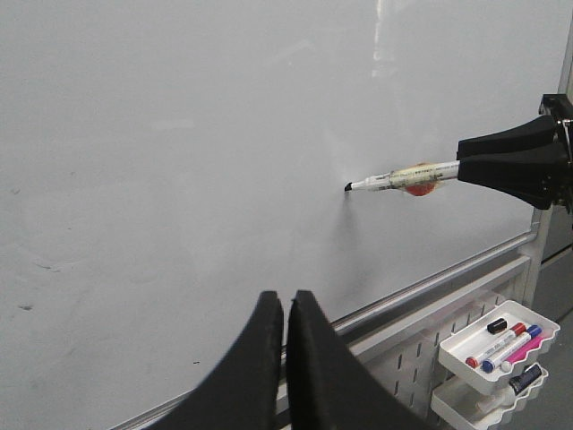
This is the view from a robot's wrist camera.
Please work out how wide the white tray located at x=472, y=339 is. Give it in cm. Leave out the unit. 10.3
I want to know how far the white marker located at x=423, y=174 is from the camera. Give it in cm. Leave out the unit. 38.1
